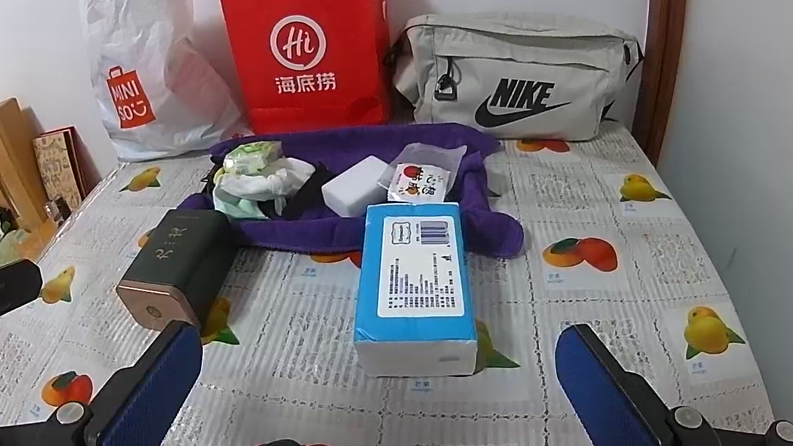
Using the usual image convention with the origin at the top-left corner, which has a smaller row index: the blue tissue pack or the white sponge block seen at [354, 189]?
the white sponge block
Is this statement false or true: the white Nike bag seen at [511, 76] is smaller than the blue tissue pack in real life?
false
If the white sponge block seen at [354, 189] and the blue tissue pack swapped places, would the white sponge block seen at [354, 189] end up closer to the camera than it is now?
yes
